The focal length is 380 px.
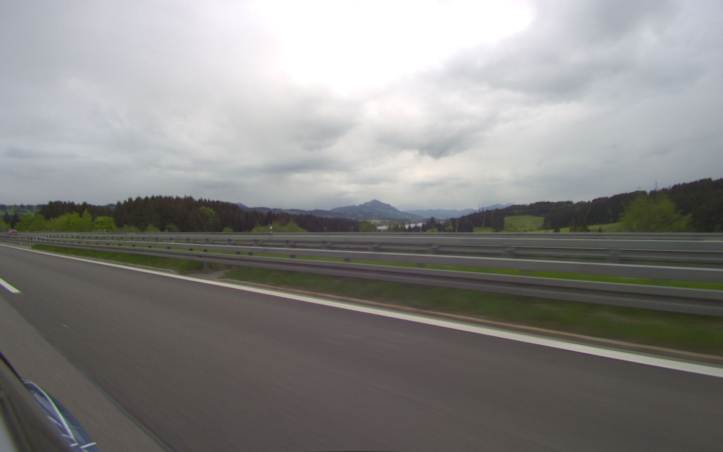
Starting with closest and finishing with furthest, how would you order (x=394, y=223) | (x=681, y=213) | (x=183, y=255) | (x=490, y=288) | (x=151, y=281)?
(x=490, y=288) → (x=151, y=281) → (x=183, y=255) → (x=681, y=213) → (x=394, y=223)

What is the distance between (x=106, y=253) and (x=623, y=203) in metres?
31.3

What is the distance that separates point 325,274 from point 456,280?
10.7 ft

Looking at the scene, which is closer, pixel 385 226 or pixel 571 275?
pixel 571 275

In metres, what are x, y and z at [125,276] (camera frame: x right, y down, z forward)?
(-7.86, 1.72, 12.83)

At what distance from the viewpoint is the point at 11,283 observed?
11.3 m

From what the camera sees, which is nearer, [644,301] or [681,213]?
[644,301]

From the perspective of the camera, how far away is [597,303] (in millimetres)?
5200

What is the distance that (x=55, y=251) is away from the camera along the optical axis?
87.5 ft

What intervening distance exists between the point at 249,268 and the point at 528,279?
7.61 metres

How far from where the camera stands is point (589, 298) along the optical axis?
5256 mm

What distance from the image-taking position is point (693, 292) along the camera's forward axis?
4.54m

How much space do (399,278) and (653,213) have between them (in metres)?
24.0

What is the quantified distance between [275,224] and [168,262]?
1298 inches

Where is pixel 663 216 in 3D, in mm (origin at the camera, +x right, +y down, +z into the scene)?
(18299, -492, 22371)

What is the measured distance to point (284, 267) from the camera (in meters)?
9.72

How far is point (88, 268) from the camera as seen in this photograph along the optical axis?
15765 mm

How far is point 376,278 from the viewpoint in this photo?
772 centimetres

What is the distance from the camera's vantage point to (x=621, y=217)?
24703mm

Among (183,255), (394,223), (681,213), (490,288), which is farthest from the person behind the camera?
(394,223)

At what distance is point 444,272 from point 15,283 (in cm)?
1252

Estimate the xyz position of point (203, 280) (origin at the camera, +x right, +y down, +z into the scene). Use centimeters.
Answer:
(-475, 169, 1173)

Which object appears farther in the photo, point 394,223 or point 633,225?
point 394,223
